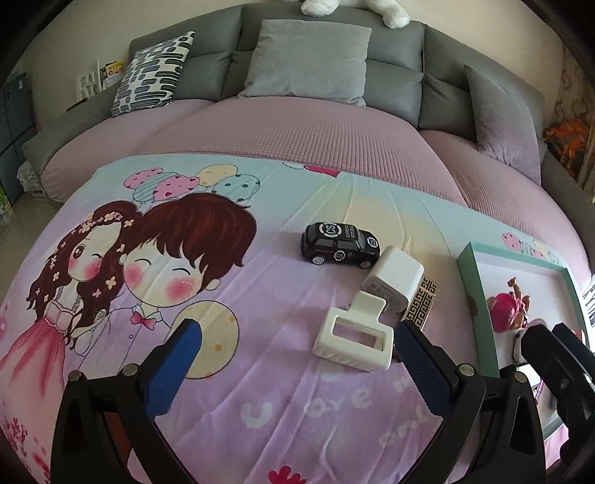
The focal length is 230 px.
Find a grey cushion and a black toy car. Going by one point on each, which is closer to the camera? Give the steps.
Grey cushion: at (308, 61), depth ≈ 52.0 cm
Black toy car: at (340, 244), depth ≈ 18.8 cm
Comparison: 18.8 < 52.0
Closer to the camera: black toy car
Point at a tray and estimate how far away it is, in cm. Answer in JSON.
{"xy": [480, 305], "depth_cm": 15.6}
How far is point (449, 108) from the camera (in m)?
0.580
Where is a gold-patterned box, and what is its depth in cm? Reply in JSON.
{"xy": [422, 303], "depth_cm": 16.8}
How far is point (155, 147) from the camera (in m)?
0.383
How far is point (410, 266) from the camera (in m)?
0.178
